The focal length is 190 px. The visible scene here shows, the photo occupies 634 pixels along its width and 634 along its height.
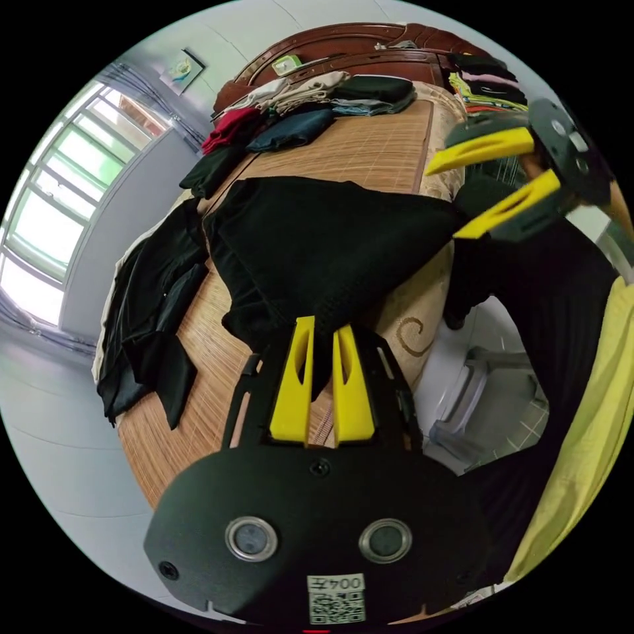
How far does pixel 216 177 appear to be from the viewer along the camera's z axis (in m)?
0.774

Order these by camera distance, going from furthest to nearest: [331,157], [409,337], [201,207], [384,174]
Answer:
[201,207] > [331,157] > [384,174] > [409,337]

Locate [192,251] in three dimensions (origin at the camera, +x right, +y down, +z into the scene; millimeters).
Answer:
(-461, -262, 559)

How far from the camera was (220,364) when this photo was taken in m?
0.406

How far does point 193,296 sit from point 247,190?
1.295 ft

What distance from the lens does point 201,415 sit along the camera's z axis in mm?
394

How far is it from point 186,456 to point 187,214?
0.968 m

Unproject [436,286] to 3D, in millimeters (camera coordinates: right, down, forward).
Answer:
(220, -68, 304)

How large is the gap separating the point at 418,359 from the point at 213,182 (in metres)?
1.250

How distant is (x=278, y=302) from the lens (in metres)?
0.334

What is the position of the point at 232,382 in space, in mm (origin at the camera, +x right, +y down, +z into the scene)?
(-193, 130, 377)

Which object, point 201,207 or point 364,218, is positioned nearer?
point 364,218

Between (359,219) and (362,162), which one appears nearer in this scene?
(359,219)

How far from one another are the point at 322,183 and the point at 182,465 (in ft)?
2.935

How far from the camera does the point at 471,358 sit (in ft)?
2.309

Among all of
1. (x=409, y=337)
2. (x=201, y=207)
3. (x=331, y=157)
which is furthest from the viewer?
(x=201, y=207)

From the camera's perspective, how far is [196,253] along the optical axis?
21.56 inches

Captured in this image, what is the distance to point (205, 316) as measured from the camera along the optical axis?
485 mm

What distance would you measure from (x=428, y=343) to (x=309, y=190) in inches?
16.90

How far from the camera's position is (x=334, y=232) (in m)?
0.324

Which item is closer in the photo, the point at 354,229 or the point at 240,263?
the point at 354,229

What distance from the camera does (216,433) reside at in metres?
0.359

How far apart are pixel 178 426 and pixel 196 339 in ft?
0.952
